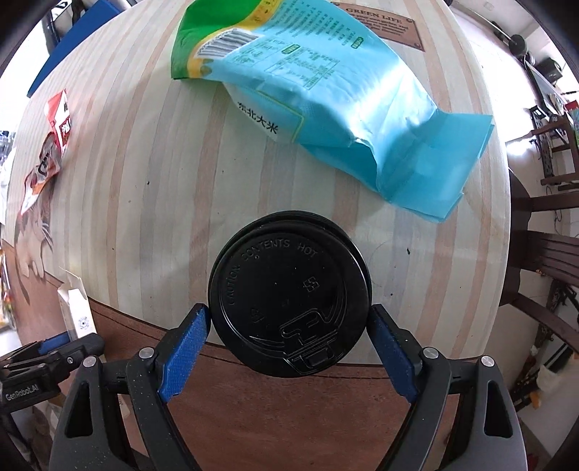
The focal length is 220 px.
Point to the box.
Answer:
(74,307)

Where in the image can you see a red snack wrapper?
(47,145)

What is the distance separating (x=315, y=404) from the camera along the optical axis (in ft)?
0.570

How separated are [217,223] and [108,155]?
16.3 centimetres

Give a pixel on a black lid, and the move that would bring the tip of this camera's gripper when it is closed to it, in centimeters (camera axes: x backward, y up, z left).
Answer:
(289, 293), offset (2.2, 1.3, 0.0)

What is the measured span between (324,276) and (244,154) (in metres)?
0.114

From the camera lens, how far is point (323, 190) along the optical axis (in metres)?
0.158

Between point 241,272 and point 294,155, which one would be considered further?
point 294,155

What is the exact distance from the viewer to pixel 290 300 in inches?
4.24

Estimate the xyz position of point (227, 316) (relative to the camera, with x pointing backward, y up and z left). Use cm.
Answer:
(-11.0, -3.7, 3.1)

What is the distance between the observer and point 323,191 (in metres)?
0.158

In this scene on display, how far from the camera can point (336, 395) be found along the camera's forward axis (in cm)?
17.1

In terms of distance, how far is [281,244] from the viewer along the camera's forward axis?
0.348 ft

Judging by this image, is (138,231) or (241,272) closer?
(241,272)

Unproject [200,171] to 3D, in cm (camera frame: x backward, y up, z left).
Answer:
(-16.7, 6.0, 7.1)

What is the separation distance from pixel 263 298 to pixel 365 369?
13.0cm

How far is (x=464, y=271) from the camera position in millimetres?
152

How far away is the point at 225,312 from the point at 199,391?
15.3cm

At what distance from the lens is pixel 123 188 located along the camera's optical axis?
0.174 m
